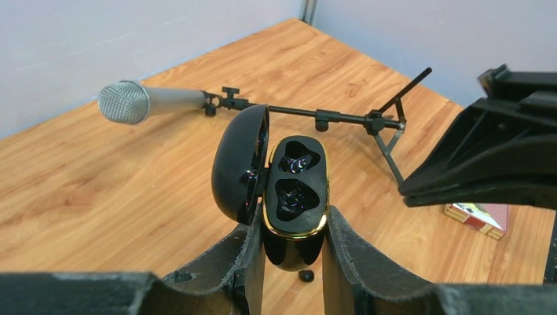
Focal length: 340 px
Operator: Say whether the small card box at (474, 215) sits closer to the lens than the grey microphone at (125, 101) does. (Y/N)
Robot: N.
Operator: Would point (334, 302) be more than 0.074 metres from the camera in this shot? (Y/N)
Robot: Y.
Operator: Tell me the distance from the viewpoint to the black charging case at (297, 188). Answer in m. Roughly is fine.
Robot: About 0.12 metres.
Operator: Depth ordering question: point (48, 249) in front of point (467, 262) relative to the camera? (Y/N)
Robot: Y.
